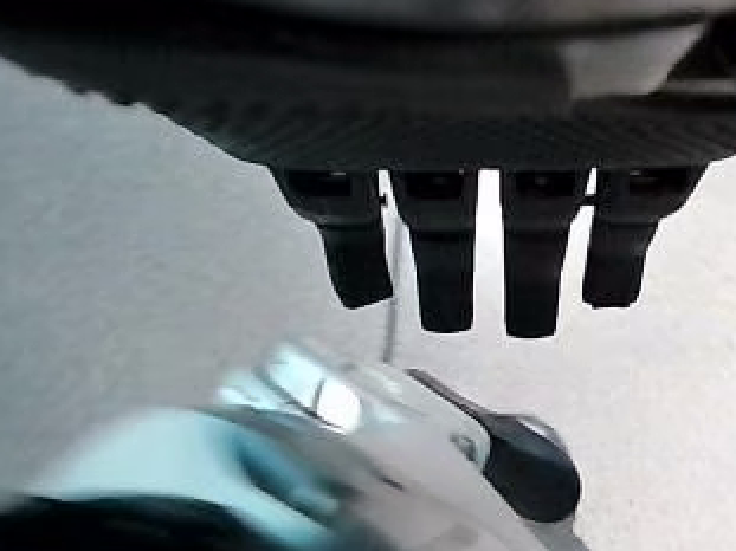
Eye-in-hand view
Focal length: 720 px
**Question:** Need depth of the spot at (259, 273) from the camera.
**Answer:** 23.4in

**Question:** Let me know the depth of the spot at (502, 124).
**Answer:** 2.6in

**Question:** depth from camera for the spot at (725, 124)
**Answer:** 2.6in

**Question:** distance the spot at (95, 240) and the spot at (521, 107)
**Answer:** 23.9in

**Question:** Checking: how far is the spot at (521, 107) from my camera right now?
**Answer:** 2.5in

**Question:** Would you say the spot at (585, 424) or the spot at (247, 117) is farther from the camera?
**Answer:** the spot at (585, 424)

